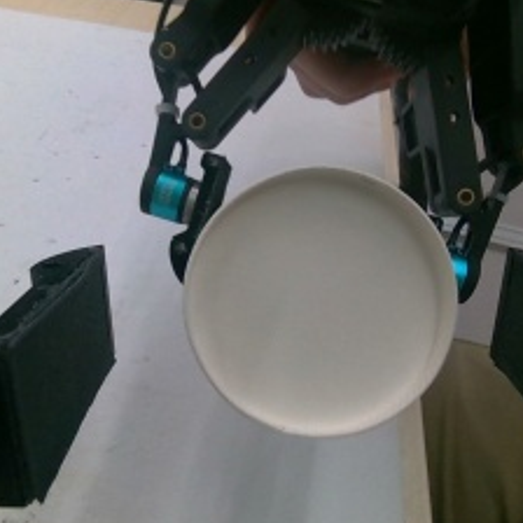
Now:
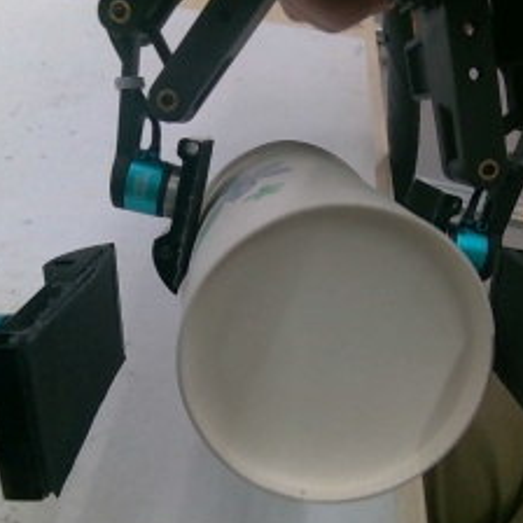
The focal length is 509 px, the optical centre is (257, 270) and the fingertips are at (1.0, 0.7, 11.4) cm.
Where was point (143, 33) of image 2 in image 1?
[183, 71]
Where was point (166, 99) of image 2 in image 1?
[196, 120]
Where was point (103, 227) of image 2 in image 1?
[124, 246]
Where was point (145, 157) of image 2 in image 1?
[173, 171]
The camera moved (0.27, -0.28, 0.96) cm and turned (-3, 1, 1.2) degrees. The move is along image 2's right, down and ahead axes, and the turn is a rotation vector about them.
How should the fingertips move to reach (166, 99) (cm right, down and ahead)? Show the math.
In image 1: (196, 120)
Lens distortion: small
With the camera's turn undone = (196, 120) rotated by (3, -1, -1.2) degrees = (182, 92)
Parallax in x = 182 - 166 = 16 px
Pixels from centre = 182 - 257 = -75 px
Depth = (focal length · move right - pixels from centre · move ahead) / parallax = (509 · 0.27 - (-75) · 0.96) / 16 = (137.43 - (-72)) / 16 = 209.43 / 16 = 13.1 cm
Right of the camera = (x - centre x) · depth / focal length = (166 - 257) · 13.1 / 509 = -2.3 cm
Down from the camera = (y - centre y) · depth / focal length = (99 - 270) · 13.1 / 509 = -4.4 cm
Offset = (right, down, depth) - fingertips = (-2.3, -4.4, 13.1) - (1.0, 0.7, 11.4) = (-3.3, -5.1, 1.7) cm
If I closed now, would that point be between the fingertips? no
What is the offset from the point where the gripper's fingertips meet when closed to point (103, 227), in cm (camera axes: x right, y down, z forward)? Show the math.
In image 1: (124, 246)
Lens distortion: small
With the camera's turn undone = (124, 246) rotated by (3, -1, -1.2) degrees = (113, 222)
Parallax in x = 113 - 103 = 10 px
Pixels from centre = 113 - 257 = -144 px
Depth = (focal length · move right - pixels from centre · move ahead) / parallax = (509 · 0.27 - (-144) · 0.96) / 10 = (137.43 - (-138.24)) / 10 = 275.67 / 10 = 27.6 cm
Right of the camera = (x - centre x) · depth / focal length = (103 - 257) · 27.6 / 509 = -8.4 cm
Down from the camera = (y - centre y) · depth / focal length = (227 - 270) · 27.6 / 509 = -2.3 cm
Offset = (right, down, depth) - fingertips = (-8.4, -2.3, 27.6) - (1.0, 0.7, 11.4) = (-9.4, -3.0, 16.2) cm
If I closed now, would that point be between the fingertips? no
